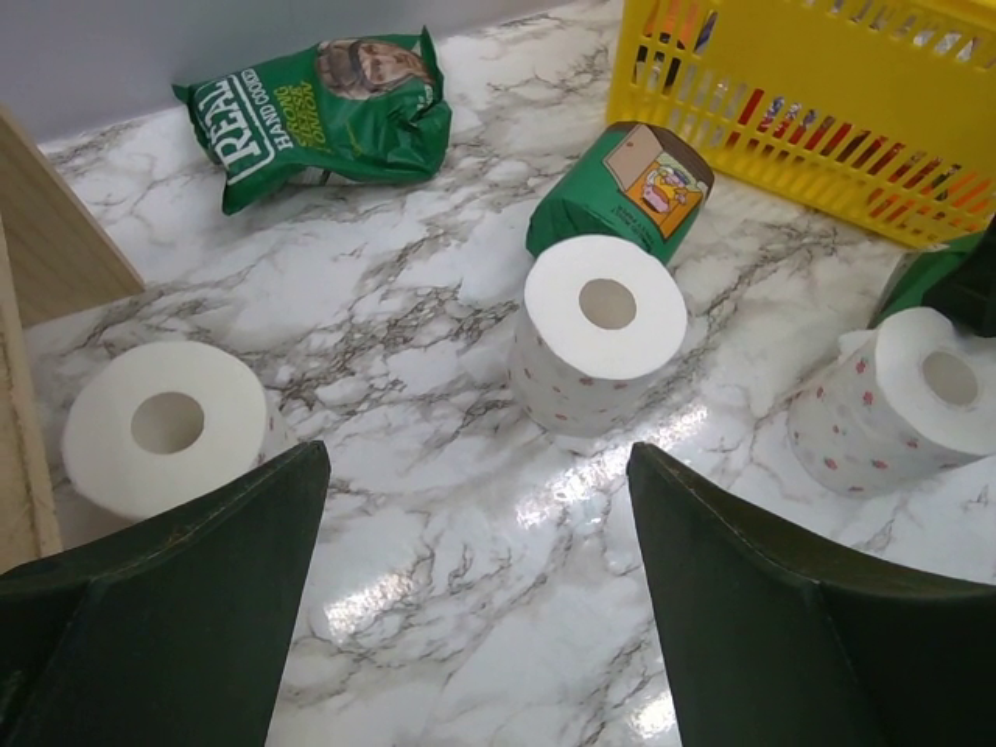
From this camera angle, which side of the green-wrapped paper towel roll at (638, 187) should you avoid searching to find the white roll at (178, 419): left or right?
right
If a gradient fades the image to black at its bottom edge, which of the green-wrapped paper towel roll at (638, 187) or the white roll at (178, 419) would be dimmed more?
the white roll
If the box drawn around the white roll at (178, 419) is expanded until it covers the green-wrapped paper towel roll at (638, 187) too, which vertical edge of the box stays where it was, the right or left one?
left
